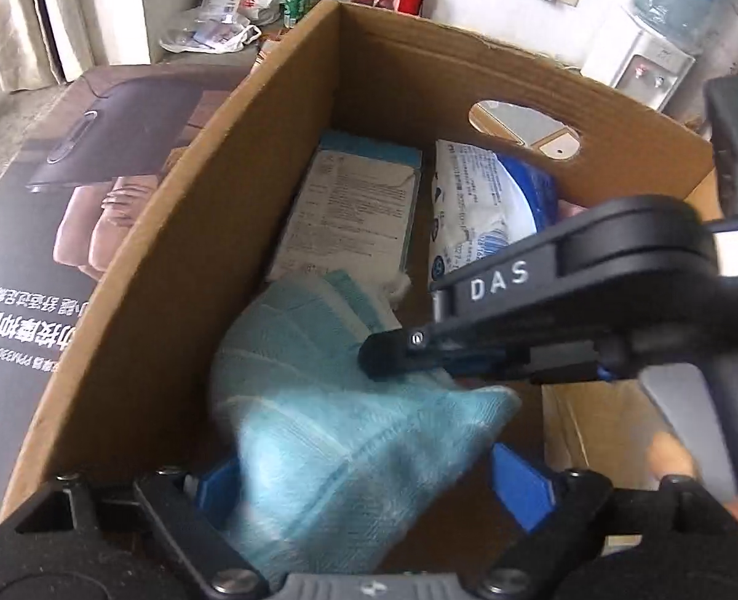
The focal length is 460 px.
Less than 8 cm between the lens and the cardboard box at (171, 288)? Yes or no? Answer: No.
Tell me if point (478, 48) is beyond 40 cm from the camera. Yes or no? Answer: No.
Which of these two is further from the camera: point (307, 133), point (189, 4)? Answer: Point (189, 4).
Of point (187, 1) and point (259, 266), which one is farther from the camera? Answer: Point (187, 1).
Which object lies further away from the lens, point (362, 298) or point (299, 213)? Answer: Point (299, 213).
